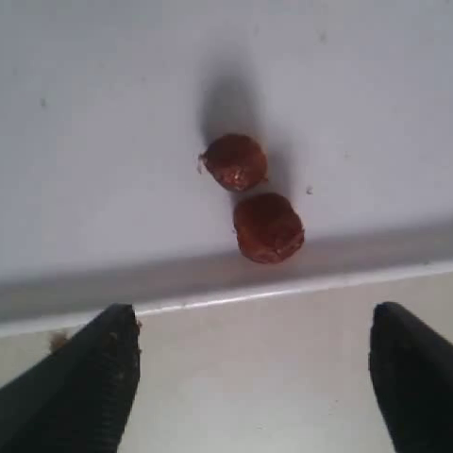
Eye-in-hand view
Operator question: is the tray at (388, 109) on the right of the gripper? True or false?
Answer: true
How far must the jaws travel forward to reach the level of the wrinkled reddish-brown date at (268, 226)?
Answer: 5.7 cm
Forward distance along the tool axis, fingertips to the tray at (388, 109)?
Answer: 8.5 cm
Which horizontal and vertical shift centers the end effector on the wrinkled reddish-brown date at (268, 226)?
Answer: 0.5 cm to the right and 0.7 cm up
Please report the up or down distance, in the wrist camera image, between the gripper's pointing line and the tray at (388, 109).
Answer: 4.6 cm up
